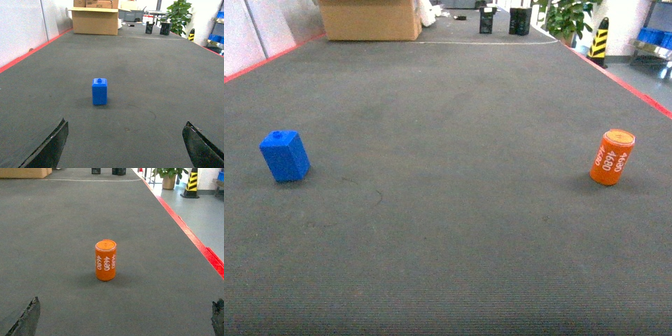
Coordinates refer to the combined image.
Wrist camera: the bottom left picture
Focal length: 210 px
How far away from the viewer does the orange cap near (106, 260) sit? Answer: 43.0 centimeters
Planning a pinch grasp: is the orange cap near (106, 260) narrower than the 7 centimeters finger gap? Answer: yes
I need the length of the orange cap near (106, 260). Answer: 9.2 centimeters
